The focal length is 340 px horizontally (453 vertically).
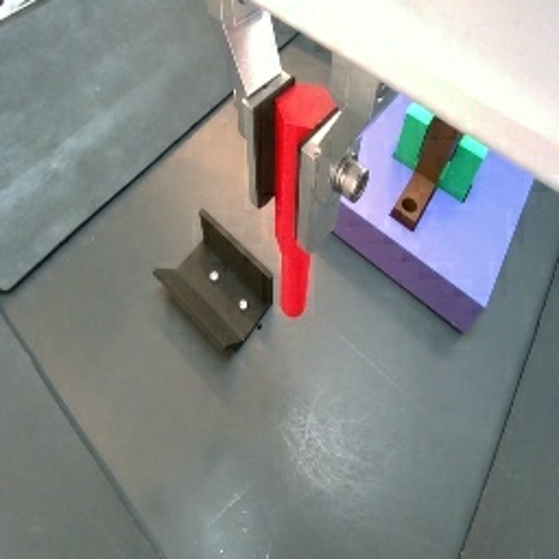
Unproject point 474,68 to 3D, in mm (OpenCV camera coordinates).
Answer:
(36, -28, 60)

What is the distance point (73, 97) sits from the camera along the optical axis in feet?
1.550

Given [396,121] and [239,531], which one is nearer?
[239,531]

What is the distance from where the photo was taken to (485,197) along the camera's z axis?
0.441 m

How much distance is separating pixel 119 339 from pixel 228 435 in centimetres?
16.3

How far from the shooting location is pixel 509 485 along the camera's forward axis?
33.1 cm

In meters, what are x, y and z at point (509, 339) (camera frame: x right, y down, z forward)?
(0.292, 0.056, 0.416)

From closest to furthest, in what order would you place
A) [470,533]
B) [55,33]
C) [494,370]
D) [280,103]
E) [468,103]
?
[468,103]
[280,103]
[470,533]
[494,370]
[55,33]

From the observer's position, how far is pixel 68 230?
1.543 feet

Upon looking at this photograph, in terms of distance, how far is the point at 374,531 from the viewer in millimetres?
330

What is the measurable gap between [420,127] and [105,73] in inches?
17.46

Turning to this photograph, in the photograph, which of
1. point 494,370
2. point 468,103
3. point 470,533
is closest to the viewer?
point 468,103

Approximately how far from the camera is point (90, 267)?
0.455 m

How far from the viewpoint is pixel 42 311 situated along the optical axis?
42.7 centimetres

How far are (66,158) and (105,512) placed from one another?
1.152ft

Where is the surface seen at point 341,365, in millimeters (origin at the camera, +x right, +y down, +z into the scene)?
(81, 76, 401)

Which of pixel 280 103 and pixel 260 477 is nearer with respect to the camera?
pixel 280 103

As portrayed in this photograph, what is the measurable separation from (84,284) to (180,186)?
17.0cm

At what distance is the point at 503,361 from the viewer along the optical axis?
40.4 cm

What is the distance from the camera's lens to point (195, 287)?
437 millimetres

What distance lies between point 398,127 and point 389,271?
0.170m

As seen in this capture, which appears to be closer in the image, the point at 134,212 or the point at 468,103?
the point at 468,103

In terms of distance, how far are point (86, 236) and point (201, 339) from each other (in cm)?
21.3
